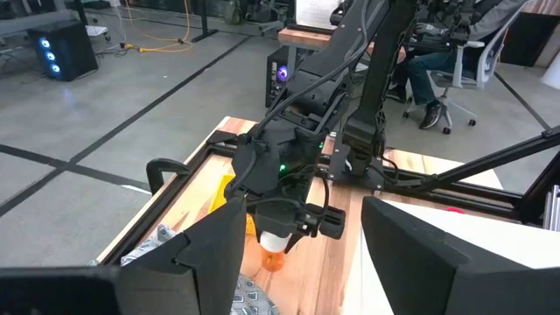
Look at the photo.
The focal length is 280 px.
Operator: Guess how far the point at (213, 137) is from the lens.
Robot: About 75.7 cm
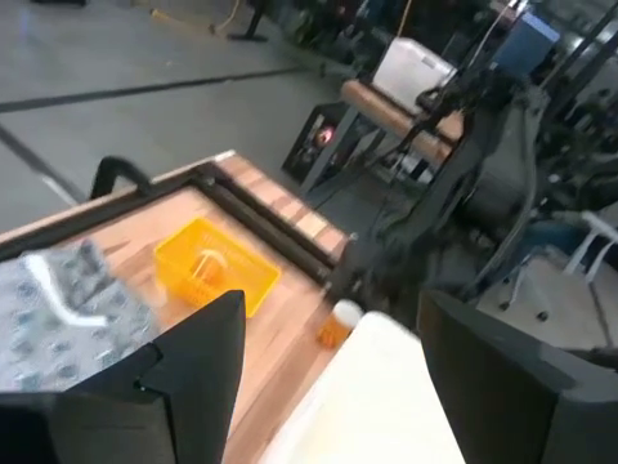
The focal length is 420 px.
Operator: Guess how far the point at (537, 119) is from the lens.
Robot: About 50.9 cm
